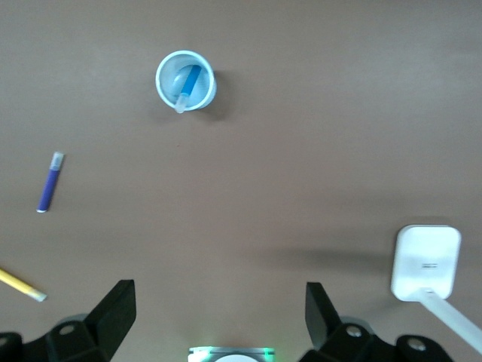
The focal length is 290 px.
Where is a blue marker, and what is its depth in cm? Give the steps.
Pixel: (47, 192)
Opposite edges: (41, 212), (59, 152)
Apparent size = √((59 - 41)² + (212 - 152)²) = 63 px
True size ≈ 13.2 cm
Depth = focal length × true size / apparent size = 290 × 13.2 / 63 = 60.8 cm
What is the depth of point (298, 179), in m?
0.584
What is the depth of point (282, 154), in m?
0.574
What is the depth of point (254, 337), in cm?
66.1
